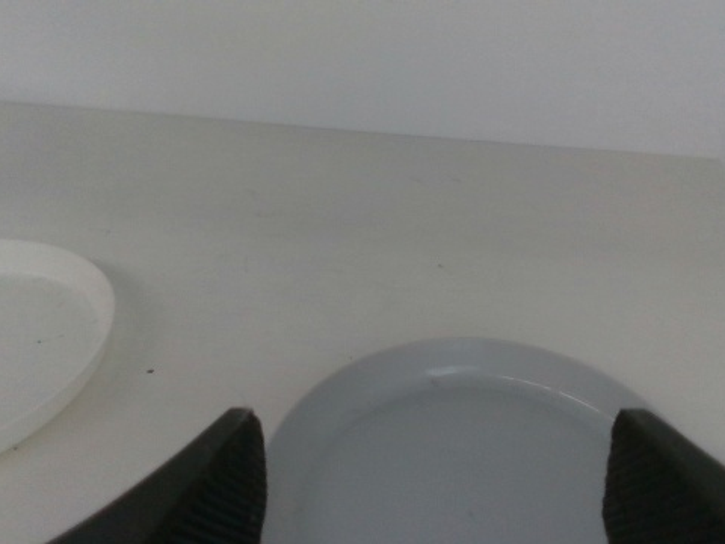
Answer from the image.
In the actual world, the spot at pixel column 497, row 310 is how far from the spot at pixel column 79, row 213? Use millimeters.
Roughly 303 millimeters.
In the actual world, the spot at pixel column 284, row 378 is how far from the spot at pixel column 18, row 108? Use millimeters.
Roughly 484 millimeters.
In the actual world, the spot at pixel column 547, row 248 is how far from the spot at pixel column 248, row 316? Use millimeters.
Roughly 208 millimeters.
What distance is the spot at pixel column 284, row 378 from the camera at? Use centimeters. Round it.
Roughly 35 centimeters.
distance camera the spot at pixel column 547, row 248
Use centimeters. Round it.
Roughly 46 centimeters.
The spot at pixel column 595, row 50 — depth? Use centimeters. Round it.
Roughly 57 centimeters.
